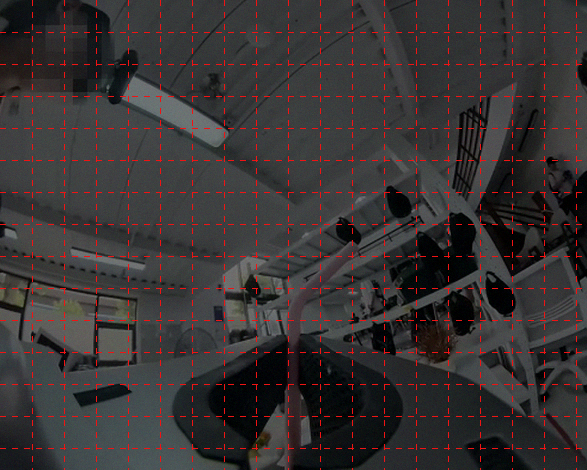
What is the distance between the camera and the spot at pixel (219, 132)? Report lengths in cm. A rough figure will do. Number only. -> 129
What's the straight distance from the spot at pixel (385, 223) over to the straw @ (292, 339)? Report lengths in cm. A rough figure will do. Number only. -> 195
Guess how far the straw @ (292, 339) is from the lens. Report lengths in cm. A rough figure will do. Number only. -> 10
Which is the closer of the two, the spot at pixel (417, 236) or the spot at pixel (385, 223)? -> spot at pixel (417, 236)
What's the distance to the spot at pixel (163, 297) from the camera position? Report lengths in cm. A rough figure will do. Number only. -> 357
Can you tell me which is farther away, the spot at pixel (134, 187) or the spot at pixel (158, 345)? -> spot at pixel (158, 345)
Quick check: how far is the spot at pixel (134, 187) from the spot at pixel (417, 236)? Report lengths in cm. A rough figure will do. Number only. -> 280
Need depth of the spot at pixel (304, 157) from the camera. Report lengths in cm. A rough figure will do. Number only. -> 213
